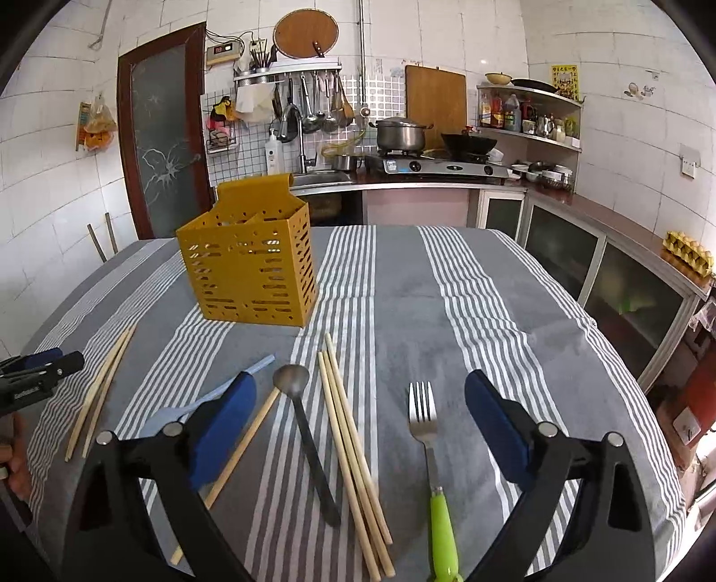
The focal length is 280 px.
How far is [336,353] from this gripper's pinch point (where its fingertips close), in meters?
0.152

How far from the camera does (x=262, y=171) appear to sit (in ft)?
4.667

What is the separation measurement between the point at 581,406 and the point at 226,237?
401mm

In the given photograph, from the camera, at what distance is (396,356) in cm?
27.0

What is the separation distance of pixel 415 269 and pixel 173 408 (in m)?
0.370

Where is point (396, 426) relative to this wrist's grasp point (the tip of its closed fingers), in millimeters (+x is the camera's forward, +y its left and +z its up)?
(75, -30, -71)

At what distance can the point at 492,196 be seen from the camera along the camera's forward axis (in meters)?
1.192

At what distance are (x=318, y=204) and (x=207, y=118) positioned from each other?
931mm

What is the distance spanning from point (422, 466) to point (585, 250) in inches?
49.95

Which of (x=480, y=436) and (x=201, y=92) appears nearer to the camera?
(x=480, y=436)

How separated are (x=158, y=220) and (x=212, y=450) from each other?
192.7cm

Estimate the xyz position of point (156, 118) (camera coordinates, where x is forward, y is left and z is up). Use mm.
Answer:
(1067, 1221, 1064)

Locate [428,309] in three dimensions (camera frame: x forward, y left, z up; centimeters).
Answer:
(33.0, -8.6, -1.8)

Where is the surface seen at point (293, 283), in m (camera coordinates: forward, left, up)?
(0.288, 0.069, 0.012)

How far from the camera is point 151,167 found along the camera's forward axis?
1.221 metres

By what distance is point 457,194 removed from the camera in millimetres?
1212

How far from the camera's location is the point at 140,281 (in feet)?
1.364

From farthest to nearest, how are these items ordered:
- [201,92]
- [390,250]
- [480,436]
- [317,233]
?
1. [201,92]
2. [317,233]
3. [390,250]
4. [480,436]

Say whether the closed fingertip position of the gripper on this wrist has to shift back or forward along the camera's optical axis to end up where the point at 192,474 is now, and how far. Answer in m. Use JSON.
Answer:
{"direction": "back", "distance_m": 0.074}

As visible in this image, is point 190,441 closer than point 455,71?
Yes

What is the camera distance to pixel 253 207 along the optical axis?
1.050 feet

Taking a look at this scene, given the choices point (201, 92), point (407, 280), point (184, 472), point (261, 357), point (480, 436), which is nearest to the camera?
point (184, 472)

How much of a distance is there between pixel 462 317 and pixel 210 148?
1452 millimetres

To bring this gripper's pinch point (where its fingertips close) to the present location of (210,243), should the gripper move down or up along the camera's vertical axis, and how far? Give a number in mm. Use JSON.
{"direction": "up", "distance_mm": 93}

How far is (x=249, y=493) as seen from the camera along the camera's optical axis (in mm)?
153

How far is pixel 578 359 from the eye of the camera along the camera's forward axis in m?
0.226

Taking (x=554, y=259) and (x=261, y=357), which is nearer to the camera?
(x=261, y=357)
